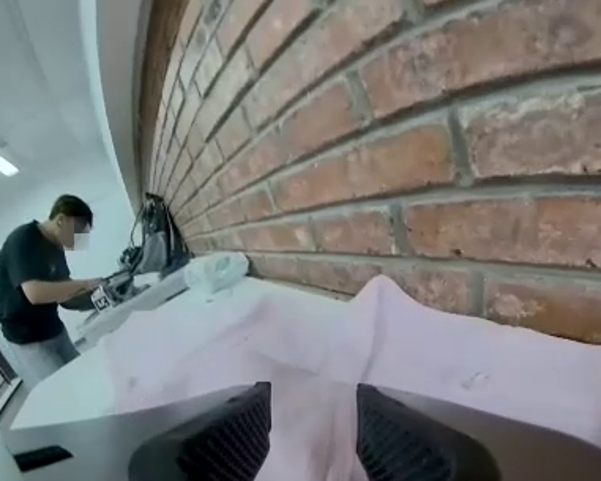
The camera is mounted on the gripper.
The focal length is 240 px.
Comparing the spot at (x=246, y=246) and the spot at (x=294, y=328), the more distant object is the spot at (x=246, y=246).
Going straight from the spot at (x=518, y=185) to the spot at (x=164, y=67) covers 681 millimetres.
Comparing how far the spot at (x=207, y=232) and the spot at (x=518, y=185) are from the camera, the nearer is the spot at (x=518, y=185).
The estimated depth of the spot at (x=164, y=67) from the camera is 465 millimetres.
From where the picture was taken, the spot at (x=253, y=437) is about 78 millimetres away.
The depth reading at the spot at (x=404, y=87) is 150 millimetres.
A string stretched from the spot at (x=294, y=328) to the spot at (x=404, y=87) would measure 238 millimetres.
